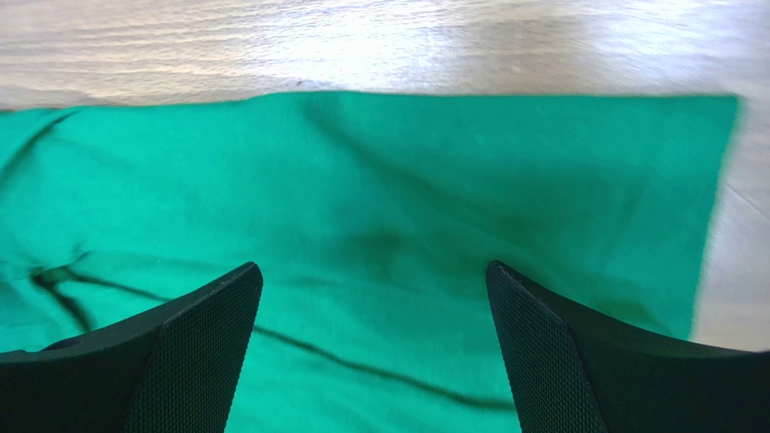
### How far sideways must you move the gripper to be aligned with the cloth @ (370,191)? Tell me briefly.
About 0.2cm to the left.

### Still short of the cloth @ (370,191) after the jaws advance 2cm straight ahead?
Yes.

